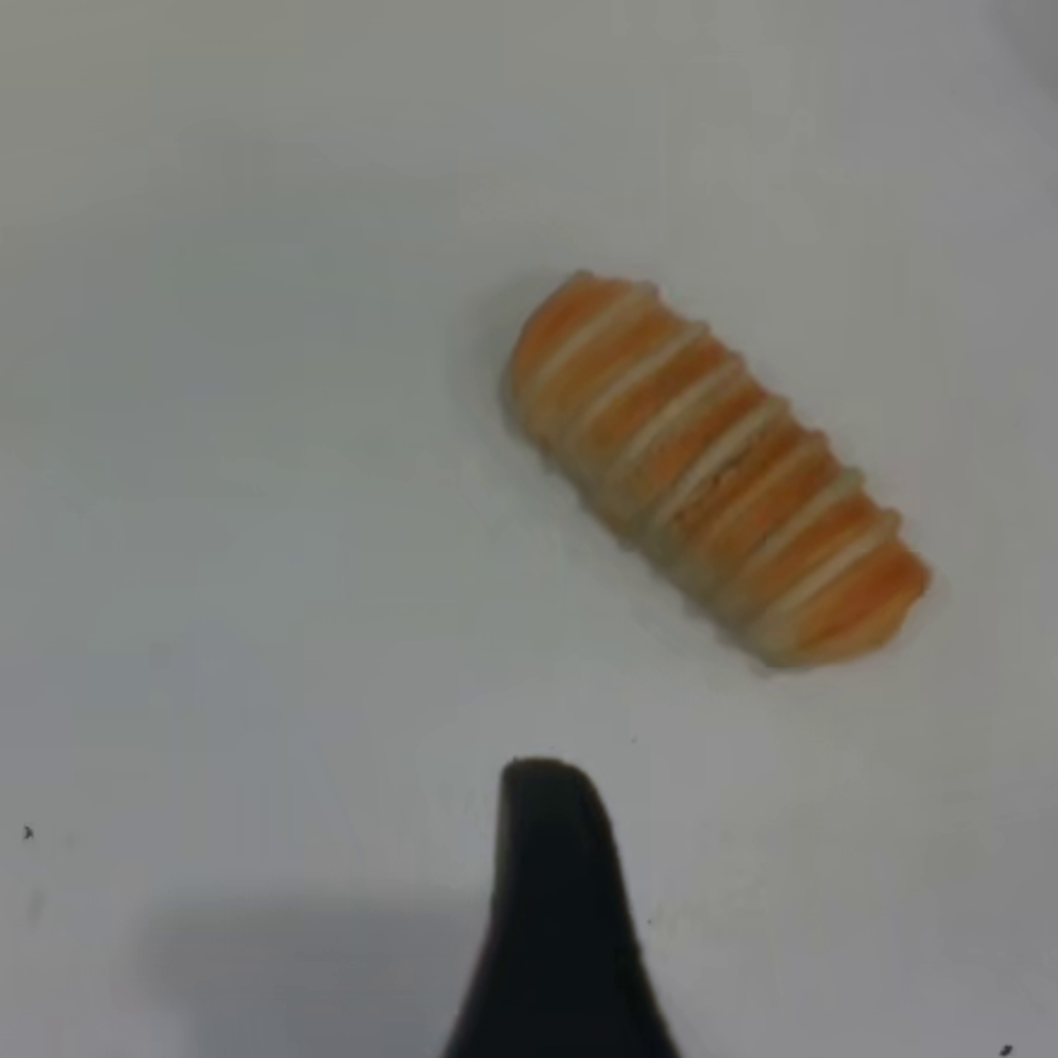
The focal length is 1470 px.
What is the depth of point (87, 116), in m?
0.541
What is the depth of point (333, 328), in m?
0.513
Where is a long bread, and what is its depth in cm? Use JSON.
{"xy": [714, 468], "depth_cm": 44.7}
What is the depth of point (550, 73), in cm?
54.1
